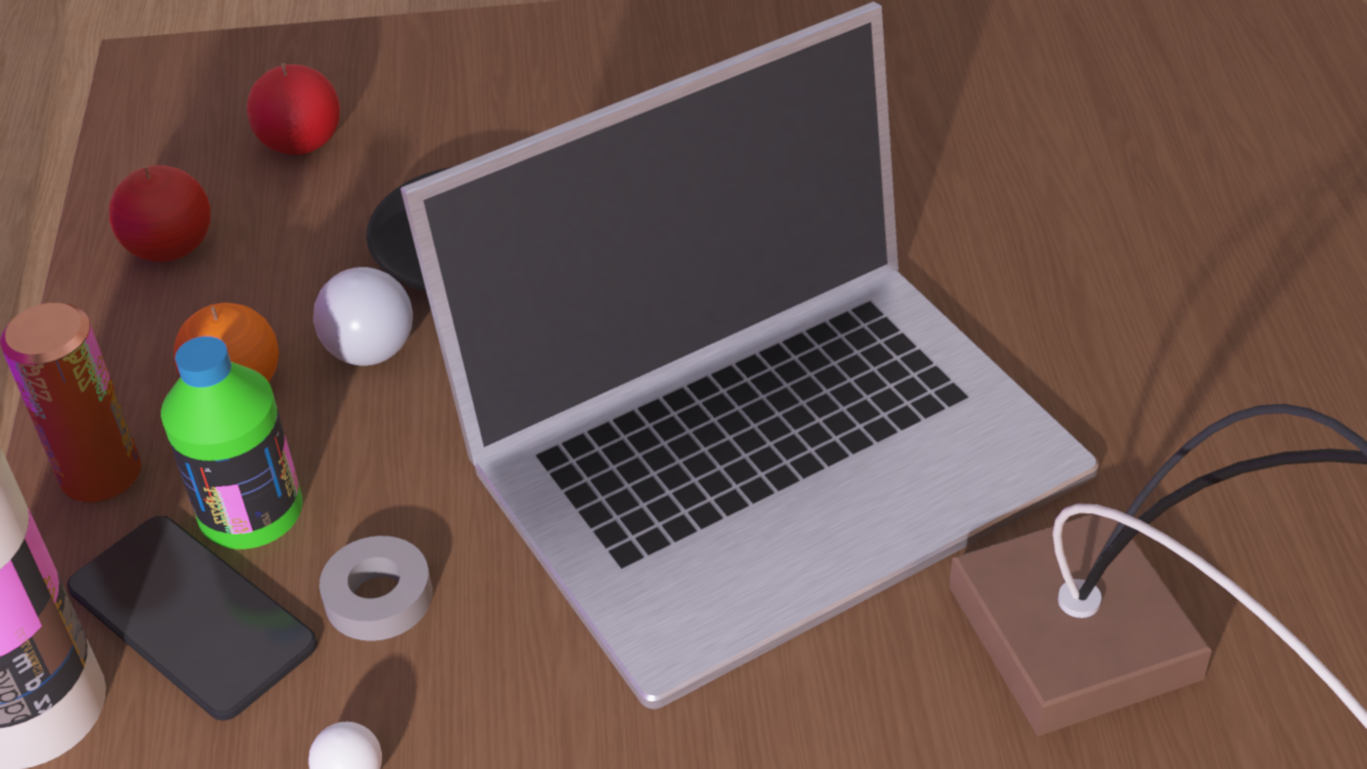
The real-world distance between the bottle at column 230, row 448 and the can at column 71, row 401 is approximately 111 mm.
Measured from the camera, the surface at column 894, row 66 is 1485 mm away.
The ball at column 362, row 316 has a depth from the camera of 1220 mm.
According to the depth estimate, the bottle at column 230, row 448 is 1092 mm from the camera.
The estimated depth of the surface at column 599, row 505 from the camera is 1151 mm.
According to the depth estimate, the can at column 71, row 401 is 1119 mm from the camera.
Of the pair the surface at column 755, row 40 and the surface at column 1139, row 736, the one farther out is the surface at column 755, row 40.
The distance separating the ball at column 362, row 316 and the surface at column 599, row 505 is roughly 212 mm.
